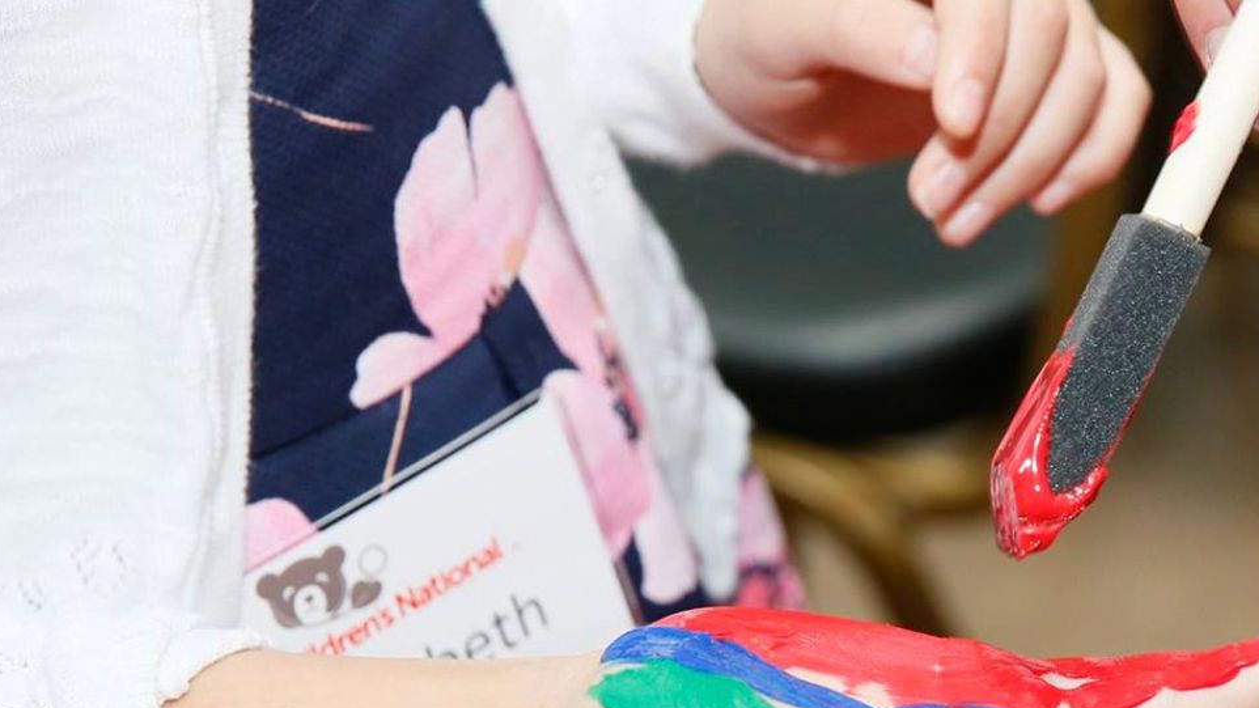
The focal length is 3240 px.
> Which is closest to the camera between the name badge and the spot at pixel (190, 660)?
spot at pixel (190, 660)
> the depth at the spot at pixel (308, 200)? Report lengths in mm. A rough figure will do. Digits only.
606
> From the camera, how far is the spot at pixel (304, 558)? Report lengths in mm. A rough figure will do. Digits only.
616
